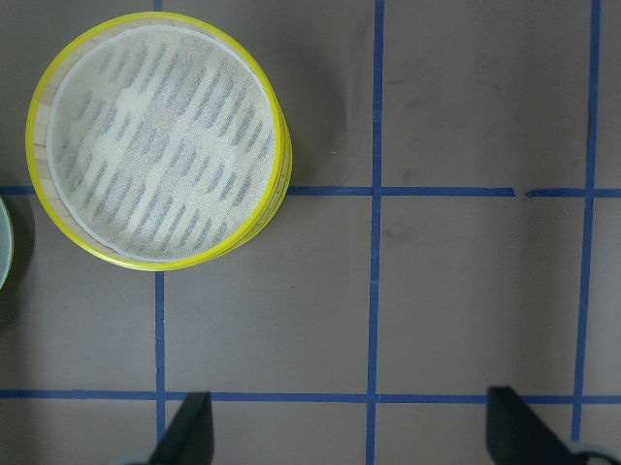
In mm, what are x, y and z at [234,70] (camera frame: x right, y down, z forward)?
(-74, -144, 404)

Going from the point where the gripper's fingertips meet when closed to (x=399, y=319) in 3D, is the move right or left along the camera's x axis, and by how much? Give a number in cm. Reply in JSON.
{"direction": "right", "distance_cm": 8.3}

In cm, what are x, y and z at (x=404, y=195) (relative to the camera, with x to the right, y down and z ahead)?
(9.7, -3.8, 49.8)

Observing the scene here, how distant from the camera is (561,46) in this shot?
1.585ft

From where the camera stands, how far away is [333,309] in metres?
0.509

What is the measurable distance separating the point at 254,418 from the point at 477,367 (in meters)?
0.263

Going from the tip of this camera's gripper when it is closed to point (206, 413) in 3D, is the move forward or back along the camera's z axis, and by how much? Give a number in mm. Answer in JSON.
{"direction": "back", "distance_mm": 26}

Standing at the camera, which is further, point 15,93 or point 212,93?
point 15,93

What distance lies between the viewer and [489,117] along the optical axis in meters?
0.490

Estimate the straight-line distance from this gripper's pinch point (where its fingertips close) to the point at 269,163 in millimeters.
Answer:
283

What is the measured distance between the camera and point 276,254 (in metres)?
0.505

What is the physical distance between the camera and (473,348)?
51.1 cm

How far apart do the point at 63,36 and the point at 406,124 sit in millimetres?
388

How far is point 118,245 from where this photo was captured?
0.403 meters

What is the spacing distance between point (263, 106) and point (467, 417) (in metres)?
0.412

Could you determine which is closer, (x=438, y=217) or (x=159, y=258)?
(x=159, y=258)

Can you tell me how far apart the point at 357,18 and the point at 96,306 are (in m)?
0.434

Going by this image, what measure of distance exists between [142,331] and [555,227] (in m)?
0.481

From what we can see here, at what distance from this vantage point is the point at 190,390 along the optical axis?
20.41 inches

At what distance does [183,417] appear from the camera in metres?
0.127

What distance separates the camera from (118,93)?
1.337 feet

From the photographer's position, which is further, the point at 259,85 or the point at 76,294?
the point at 76,294

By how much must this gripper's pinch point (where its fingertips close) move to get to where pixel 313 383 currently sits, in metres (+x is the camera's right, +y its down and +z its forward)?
(-0.014, 0.117, 0.356)

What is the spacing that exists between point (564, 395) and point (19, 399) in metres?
0.633

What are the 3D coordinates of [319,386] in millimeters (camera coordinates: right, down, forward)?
(4, 180, 516)
